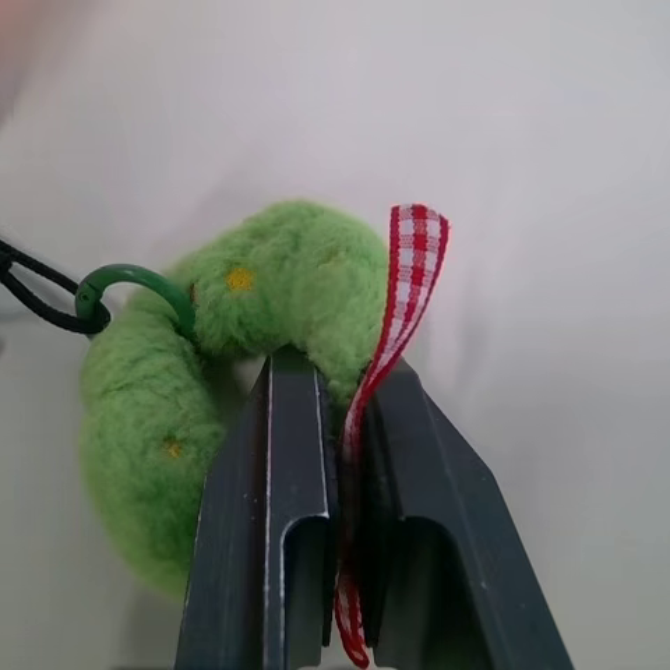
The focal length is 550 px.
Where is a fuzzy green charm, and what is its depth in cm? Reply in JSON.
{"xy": [296, 278], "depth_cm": 9.0}
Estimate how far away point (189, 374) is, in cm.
9.2
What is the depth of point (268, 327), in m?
0.09
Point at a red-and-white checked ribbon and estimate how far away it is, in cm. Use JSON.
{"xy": [420, 231], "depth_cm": 7.2}
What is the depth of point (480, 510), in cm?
6.1
